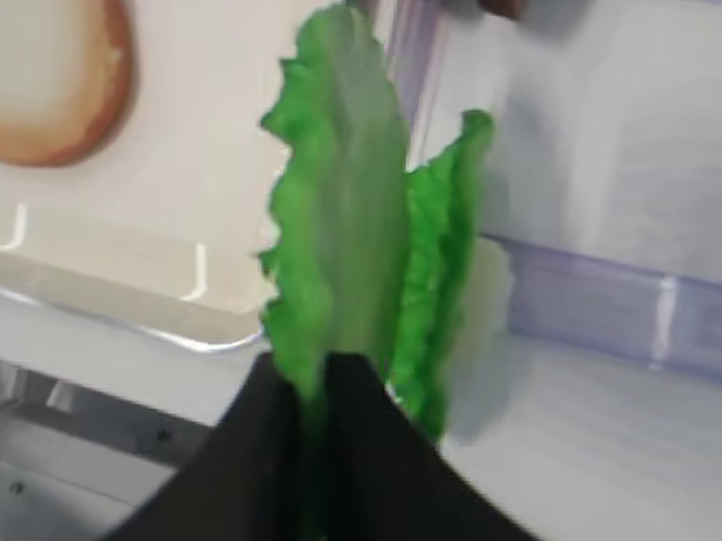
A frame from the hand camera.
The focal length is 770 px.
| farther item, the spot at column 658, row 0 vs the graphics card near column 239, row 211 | No graphics card in view |
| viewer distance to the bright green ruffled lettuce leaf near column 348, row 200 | 0.131 m |
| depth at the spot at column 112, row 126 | 0.303 m |
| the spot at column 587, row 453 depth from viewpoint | 0.286 m |
